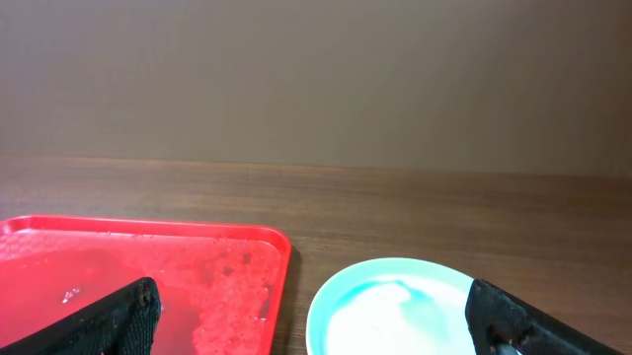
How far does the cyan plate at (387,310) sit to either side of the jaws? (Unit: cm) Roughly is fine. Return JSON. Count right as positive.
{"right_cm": 7}
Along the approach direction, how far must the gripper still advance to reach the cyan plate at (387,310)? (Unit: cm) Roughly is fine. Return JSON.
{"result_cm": 16}
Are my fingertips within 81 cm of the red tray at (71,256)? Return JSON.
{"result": true}
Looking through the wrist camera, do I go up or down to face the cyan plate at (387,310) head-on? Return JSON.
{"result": "down"}
